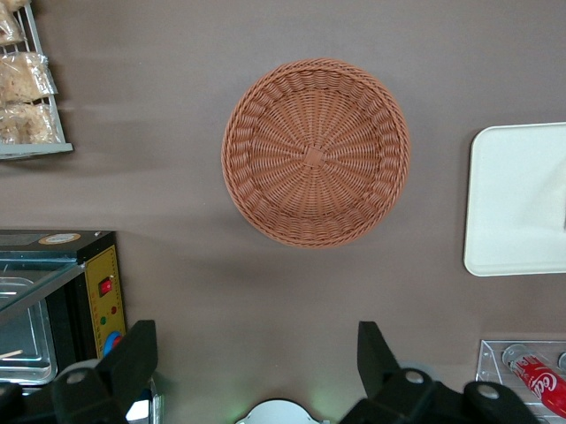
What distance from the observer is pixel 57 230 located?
2.052 ft

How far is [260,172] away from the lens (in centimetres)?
58.7

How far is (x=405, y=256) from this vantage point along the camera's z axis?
0.626m

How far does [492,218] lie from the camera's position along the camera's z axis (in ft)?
1.974

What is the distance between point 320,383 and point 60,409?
2.246 feet

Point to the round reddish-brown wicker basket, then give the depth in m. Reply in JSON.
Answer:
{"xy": [316, 151], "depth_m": 0.576}

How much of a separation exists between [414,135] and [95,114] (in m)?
0.545

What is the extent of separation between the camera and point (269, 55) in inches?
21.77

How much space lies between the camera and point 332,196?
592 mm

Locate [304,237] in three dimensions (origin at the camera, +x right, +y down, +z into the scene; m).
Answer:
(0.032, 0.035, 0.579)

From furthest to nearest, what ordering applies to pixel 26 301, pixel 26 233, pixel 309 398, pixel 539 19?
1. pixel 309 398
2. pixel 26 233
3. pixel 539 19
4. pixel 26 301

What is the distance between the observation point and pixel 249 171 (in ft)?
1.912

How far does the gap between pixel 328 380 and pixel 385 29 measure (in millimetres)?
651

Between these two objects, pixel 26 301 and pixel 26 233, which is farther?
pixel 26 233

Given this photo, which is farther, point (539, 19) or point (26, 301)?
point (539, 19)

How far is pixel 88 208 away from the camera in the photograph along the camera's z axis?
2.053 feet

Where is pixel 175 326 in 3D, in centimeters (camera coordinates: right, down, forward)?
(-21.8, 21.8, 67.7)

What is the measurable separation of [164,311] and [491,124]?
0.680 metres
